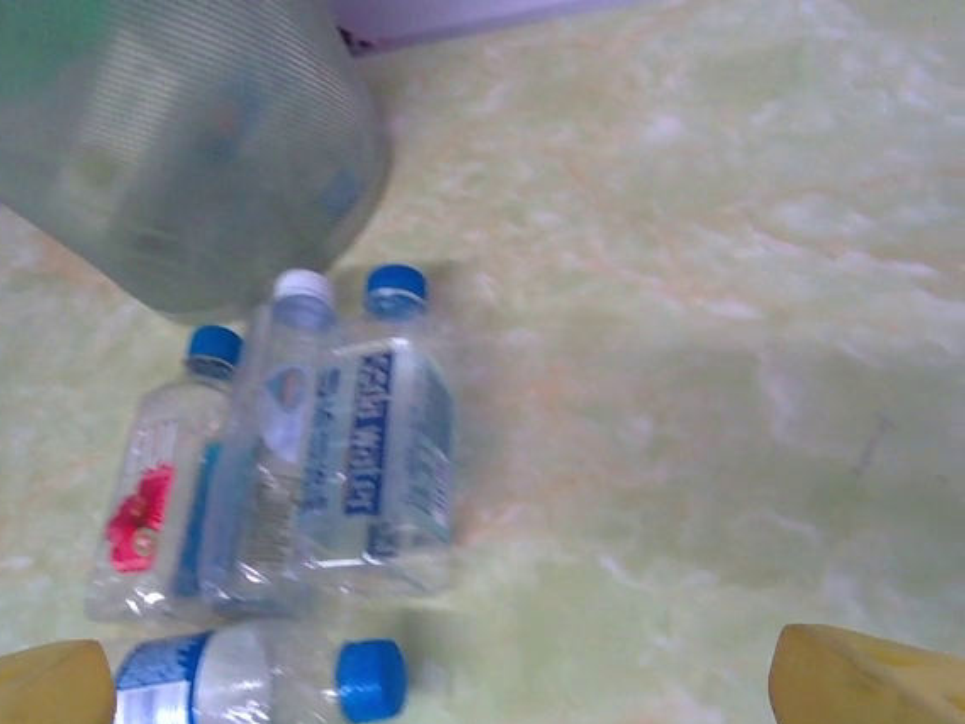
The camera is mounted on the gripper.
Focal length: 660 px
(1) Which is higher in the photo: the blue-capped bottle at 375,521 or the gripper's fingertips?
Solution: the blue-capped bottle at 375,521
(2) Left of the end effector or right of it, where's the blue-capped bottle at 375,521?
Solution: left
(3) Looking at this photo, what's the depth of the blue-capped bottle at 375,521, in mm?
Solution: 255
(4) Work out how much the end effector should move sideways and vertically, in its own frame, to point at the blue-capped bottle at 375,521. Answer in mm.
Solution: left by 22, down by 75
